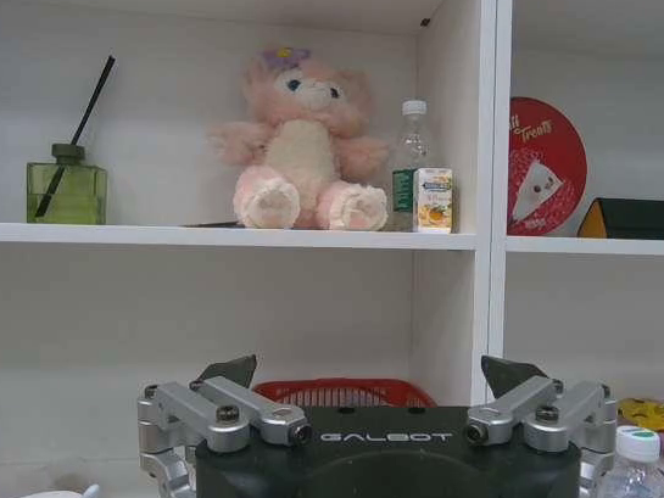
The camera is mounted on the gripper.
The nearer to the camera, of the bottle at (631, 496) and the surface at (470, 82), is the bottle at (631, 496).
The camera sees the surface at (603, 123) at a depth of 81 cm.
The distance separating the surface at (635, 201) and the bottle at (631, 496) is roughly 50 cm.
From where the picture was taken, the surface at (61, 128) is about 70 cm away.
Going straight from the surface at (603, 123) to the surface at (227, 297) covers 70 cm.
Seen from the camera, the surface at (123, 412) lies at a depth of 71 cm.
